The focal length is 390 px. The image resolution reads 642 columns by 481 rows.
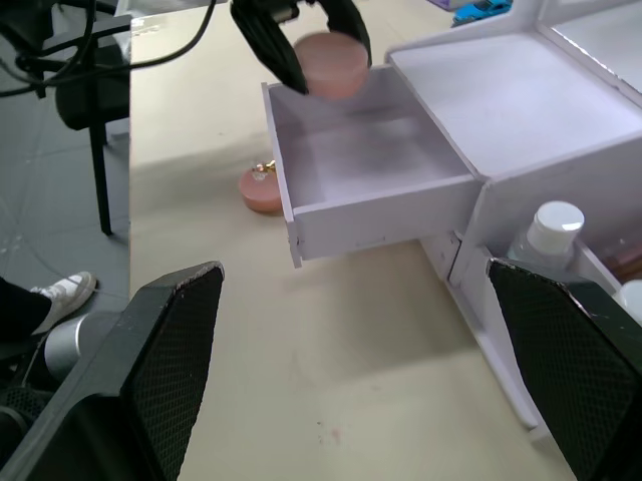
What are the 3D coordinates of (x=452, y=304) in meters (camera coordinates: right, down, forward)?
(0.103, 0.052, 0.306)

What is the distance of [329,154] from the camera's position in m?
0.31

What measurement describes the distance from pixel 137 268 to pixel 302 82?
0.21 meters

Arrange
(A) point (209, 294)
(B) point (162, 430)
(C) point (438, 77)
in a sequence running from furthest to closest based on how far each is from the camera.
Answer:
(C) point (438, 77) → (A) point (209, 294) → (B) point (162, 430)

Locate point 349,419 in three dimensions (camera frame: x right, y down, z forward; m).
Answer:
(0.019, 0.120, 0.258)

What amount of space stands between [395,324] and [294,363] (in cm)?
8.1

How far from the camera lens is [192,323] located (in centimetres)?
7.8

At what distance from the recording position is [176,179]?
40.9cm

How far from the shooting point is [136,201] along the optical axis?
0.39m

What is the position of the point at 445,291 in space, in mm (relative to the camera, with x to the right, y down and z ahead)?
(100, 43, 313)

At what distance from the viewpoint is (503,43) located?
314 millimetres

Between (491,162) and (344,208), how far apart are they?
90 mm

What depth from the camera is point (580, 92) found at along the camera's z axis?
10.42 inches

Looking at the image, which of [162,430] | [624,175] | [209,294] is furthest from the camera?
[624,175]

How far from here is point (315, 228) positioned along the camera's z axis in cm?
23.1

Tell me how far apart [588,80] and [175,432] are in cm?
32.8

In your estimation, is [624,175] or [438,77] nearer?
[624,175]

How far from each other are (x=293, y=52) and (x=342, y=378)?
22.7cm

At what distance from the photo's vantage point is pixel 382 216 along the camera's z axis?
0.23 m

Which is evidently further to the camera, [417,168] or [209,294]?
[417,168]

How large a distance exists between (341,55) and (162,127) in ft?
0.93

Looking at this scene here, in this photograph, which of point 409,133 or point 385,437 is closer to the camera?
point 385,437

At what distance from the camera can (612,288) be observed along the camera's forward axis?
191mm
